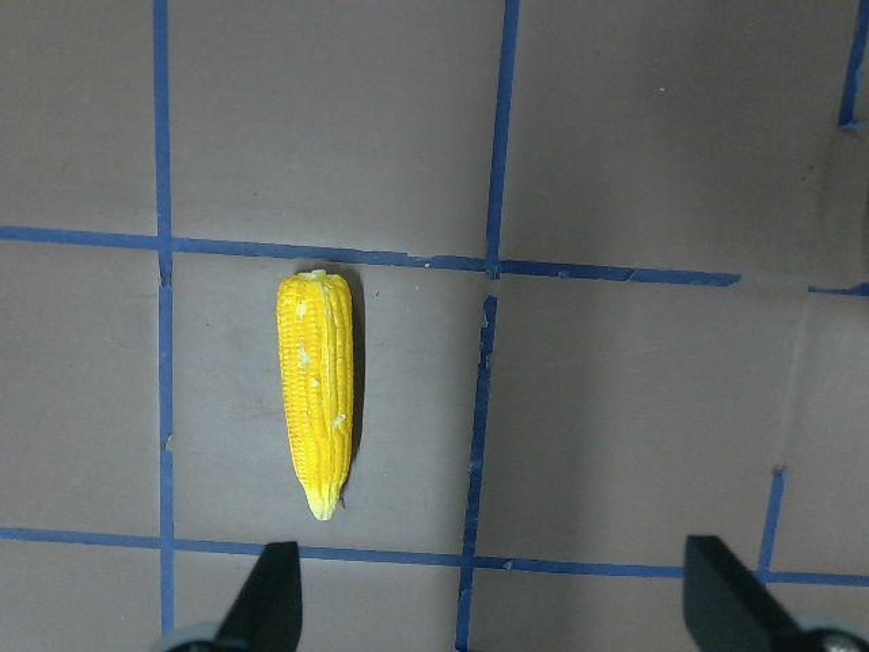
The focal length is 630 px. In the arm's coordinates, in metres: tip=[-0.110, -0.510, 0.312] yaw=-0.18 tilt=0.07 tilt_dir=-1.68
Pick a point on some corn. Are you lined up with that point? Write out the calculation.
Corn: at (315, 319)
Spot straight below the gripper: (452, 329)
Offset right in the picture ≈ -0.092 m
Offset up in the picture ≈ 0.017 m
Picture right, in the arm's axes = (cos(yaw), sin(yaw)) = (cos(-0.18), sin(-0.18)) = (0.984, -0.179)
Picture up, in the arm's axes = (-sin(yaw), cos(yaw)) = (0.179, 0.984)
Move = offset right * picture right + offset up * picture up = -0.092 * (0.984, -0.179) + 0.017 * (0.179, 0.984) = (-0.087, 0.033) m
Goal = tip + move = (-0.110, -0.510) + (-0.087, 0.033) = (-0.197, -0.477) m
Length of the move = sqrt((-0.087)^2 + 0.033^2) = 0.093 m
Lined up (within 0.02 m)? 0.093 >= 0.02, so no
